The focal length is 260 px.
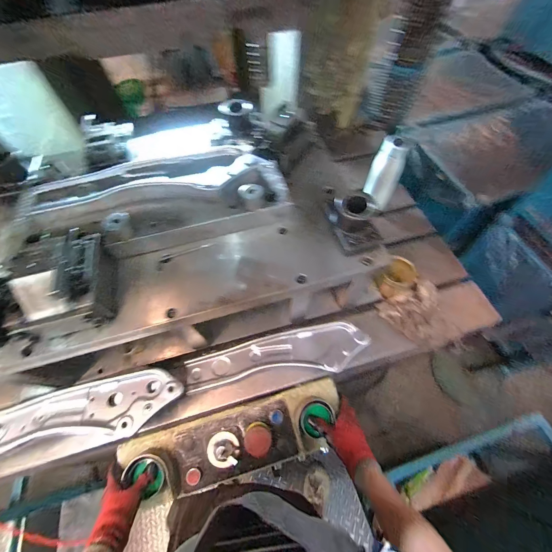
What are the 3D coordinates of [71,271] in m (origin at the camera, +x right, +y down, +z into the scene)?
(-0.323, -0.008, 0.407)

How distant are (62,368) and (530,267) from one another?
2.057 m

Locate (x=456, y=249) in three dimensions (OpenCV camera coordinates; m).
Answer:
(1.319, -0.196, 1.885)

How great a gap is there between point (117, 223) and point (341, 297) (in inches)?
19.80

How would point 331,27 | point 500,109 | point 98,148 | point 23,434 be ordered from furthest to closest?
point 500,109
point 331,27
point 98,148
point 23,434

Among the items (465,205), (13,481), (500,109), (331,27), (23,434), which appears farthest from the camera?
(500,109)

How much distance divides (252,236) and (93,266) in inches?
11.31

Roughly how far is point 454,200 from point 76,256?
2178mm

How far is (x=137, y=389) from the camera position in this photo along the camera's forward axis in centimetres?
53.1

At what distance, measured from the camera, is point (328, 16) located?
2.334ft

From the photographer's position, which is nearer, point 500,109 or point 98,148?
point 98,148

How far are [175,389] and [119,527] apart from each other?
234mm

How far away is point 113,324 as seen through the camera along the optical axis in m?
0.455

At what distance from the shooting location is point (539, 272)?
1.355 m

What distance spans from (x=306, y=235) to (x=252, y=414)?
0.420 meters

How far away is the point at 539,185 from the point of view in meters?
1.367

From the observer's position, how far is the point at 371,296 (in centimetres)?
66.5

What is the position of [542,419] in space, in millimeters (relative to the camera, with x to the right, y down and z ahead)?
(1040, 561, 1005)

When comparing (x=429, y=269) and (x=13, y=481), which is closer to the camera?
(x=429, y=269)

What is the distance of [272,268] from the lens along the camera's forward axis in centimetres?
53.3

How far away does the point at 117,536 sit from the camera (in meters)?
0.440

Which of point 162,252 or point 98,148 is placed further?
point 98,148

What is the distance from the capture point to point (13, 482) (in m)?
0.830
